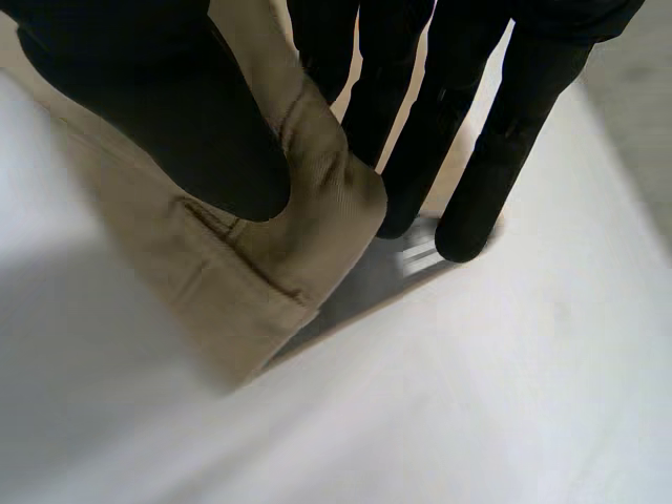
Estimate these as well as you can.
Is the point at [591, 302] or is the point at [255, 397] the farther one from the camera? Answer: The point at [591, 302]
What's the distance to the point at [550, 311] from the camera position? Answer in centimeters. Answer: Approx. 37 cm
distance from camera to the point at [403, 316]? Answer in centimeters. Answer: Approx. 27 cm
